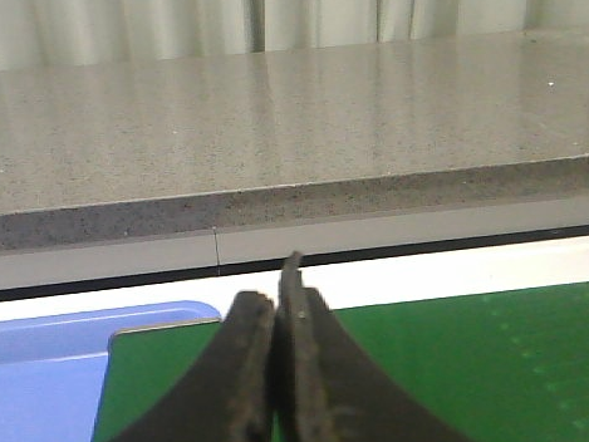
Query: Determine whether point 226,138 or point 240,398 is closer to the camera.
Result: point 240,398
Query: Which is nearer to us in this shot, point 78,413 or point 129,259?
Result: point 78,413
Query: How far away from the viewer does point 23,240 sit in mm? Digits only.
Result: 583
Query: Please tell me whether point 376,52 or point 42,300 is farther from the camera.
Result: point 376,52
